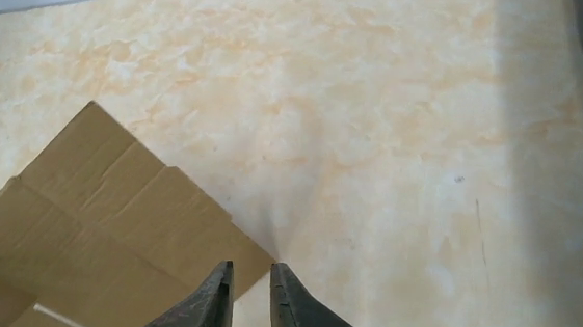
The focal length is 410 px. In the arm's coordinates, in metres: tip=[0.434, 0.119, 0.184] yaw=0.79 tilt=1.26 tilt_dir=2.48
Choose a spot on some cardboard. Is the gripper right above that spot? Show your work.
Cardboard: pixel (102, 236)
Going straight down, the gripper lands at: (328, 326)
Gap right in the image ~ -0.117 m
Gap up in the image ~ 0.046 m
Image right, in the arm's axes = (cos(yaw), sin(yaw)) = (cos(0.79), sin(0.79)) = (0.704, 0.710)
Image up, in the arm's axes = (-sin(yaw), cos(yaw)) = (-0.710, 0.704)
Move = gap right * image right + gap up * image up = -0.117 * (0.704, 0.710) + 0.046 * (-0.710, 0.704) = (-0.115, -0.051) m
Goal = tip + move = (0.434, 0.119) + (-0.115, -0.051) = (0.319, 0.068) m
Distance to move = sqrt((-0.115)**2 + (-0.051)**2) = 0.126 m
Lined up (within 0.02 m)? 0.126 >= 0.02, so no
